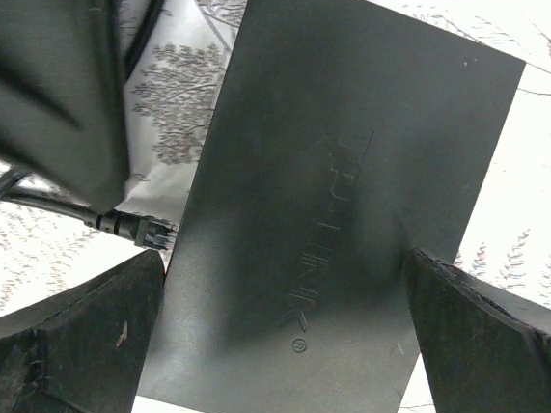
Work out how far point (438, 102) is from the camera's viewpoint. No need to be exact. Approx. 14 cm
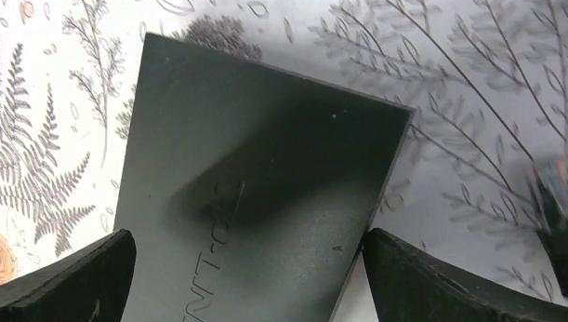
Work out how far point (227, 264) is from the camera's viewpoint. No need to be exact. Approx. 15 cm
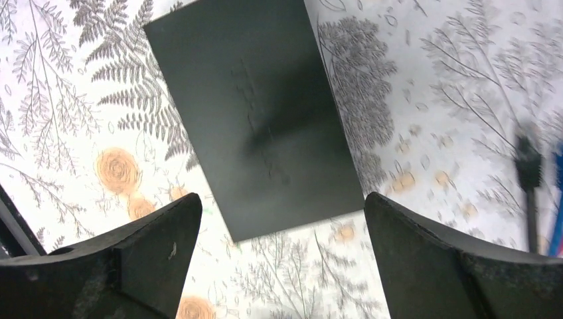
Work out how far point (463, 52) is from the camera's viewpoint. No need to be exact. Approx. 18 cm
